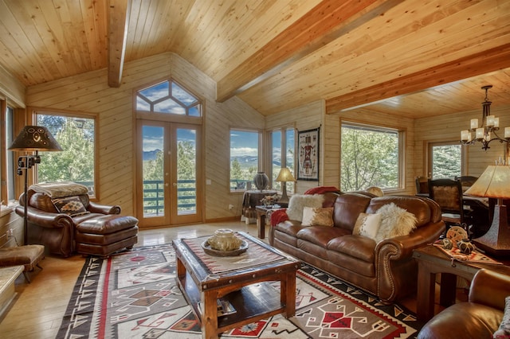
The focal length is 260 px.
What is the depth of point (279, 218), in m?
4.043
